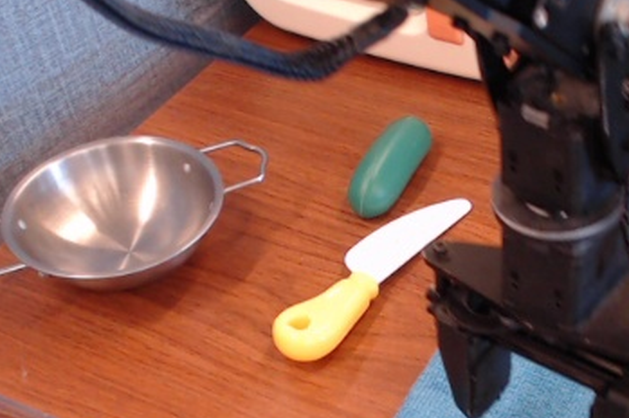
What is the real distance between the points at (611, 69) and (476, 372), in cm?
14.7
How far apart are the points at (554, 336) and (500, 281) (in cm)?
2.9
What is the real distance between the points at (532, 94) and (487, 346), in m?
0.12
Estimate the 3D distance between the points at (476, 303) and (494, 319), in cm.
0.9
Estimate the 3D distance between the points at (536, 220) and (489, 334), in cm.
7.5
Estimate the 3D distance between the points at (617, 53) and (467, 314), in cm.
12.8
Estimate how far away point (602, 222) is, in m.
0.32
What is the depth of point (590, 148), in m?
0.30
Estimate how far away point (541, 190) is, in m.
0.32
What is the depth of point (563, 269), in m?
0.33
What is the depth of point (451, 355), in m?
0.39
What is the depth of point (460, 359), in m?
0.39
